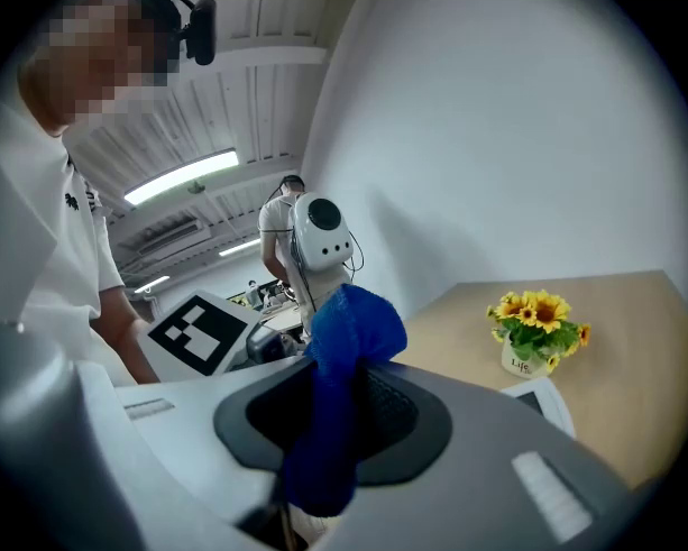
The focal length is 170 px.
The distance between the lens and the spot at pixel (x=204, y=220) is 303.0cm.
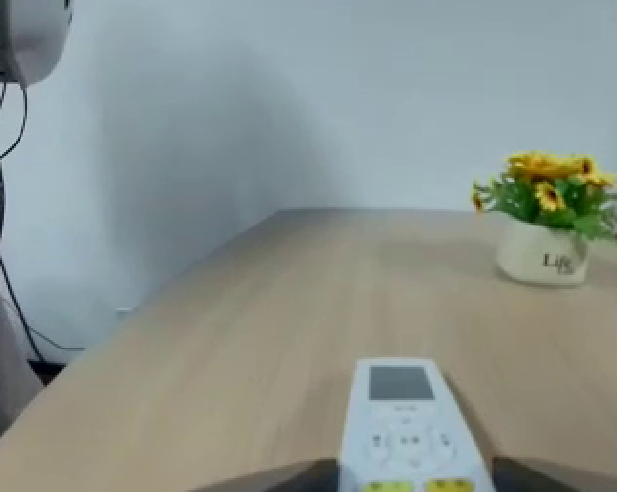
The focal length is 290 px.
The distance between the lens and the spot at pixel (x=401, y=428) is 9.2cm.
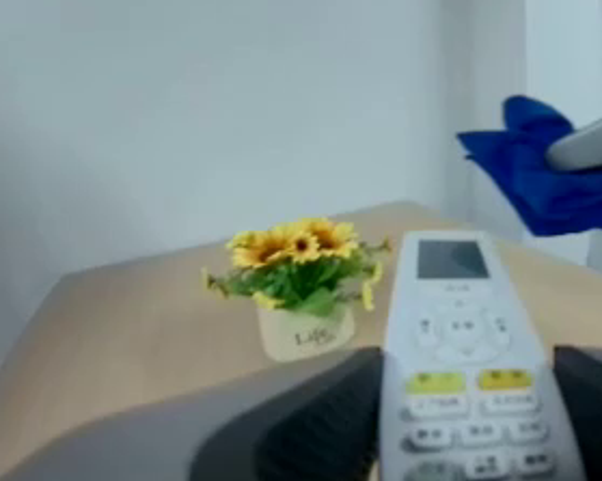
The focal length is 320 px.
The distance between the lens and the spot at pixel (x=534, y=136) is 17.5cm.
